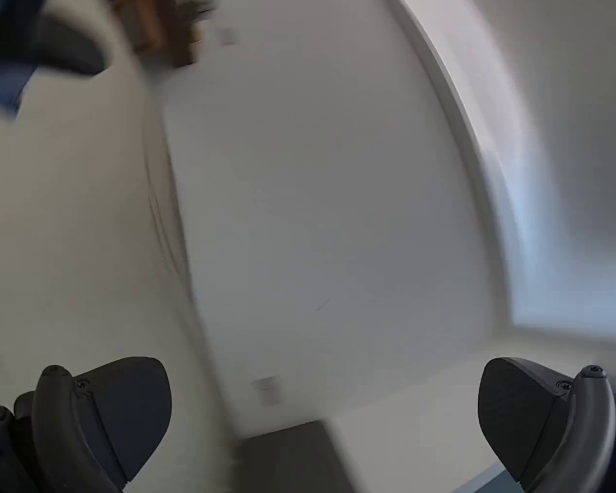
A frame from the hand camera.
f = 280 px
What's the depth to the surface at x=454, y=68? Measure in m. Digits only.
1.64
farther from camera: the surface at x=259, y=299 or the surface at x=219, y=419?
surface at x=259, y=299
I'd like the distance from the camera to the surface at x=315, y=300. Measure in m. Digits only.
1.47
what depth is the surface at x=177, y=382 at
Measure in m. Digits only.
0.83
How far does the camera sit from the surface at x=166, y=273? Measure in m. Digits only.
1.03
If I'm looking through this camera, how far away is the surface at x=194, y=238? Measure in m. Digits only.
1.38
What's the spatial distance between the surface at x=177, y=382 and the surface at x=166, y=273? Measure in m. Digits only.
0.43
